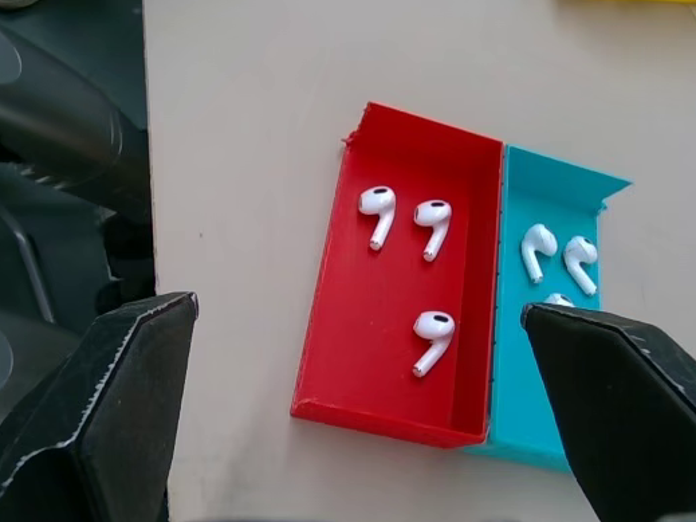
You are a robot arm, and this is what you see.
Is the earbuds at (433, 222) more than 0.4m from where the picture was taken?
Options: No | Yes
No
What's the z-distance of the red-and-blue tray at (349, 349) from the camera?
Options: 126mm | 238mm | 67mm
238mm
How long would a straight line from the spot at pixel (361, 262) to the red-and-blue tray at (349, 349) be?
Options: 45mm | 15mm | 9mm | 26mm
45mm
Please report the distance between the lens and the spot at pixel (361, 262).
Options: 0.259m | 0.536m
0.259m
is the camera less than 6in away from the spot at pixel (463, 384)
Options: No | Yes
No
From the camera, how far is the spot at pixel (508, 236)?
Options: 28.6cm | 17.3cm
28.6cm
